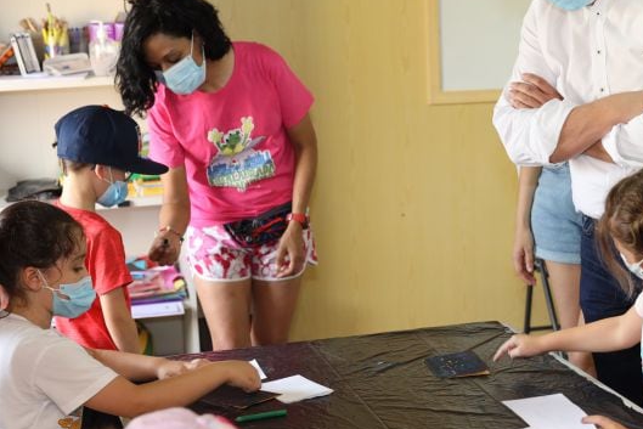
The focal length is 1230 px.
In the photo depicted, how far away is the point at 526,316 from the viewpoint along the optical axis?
4686mm

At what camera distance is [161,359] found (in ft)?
9.31

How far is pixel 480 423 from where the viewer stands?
7.37 ft

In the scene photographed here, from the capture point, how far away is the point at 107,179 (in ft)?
10.1

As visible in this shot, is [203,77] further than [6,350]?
Yes

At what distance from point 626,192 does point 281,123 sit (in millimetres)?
1542

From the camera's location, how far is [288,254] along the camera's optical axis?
3587mm

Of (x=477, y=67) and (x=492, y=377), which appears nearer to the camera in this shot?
(x=492, y=377)

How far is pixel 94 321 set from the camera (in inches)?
119

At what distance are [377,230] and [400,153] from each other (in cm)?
31

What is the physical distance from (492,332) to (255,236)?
3.13 ft

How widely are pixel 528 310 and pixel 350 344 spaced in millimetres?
1889

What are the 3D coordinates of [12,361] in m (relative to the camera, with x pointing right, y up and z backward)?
(-0.55, -0.27, -2.25)

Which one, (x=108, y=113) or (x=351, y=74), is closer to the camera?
(x=108, y=113)

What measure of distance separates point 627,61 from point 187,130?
1.34m

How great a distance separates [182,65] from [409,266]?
1808 mm

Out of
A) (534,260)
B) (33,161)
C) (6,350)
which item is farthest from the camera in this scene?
(33,161)

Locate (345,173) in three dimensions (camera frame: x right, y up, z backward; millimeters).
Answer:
(94, 158, -4741)

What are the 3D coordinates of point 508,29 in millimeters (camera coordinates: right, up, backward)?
(715, 705, -4708)

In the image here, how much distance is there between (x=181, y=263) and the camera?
180 inches

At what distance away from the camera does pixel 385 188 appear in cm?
478

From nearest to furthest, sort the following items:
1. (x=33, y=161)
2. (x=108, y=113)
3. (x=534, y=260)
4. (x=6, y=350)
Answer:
(x=6, y=350), (x=108, y=113), (x=534, y=260), (x=33, y=161)

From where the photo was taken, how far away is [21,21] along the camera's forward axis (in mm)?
4392
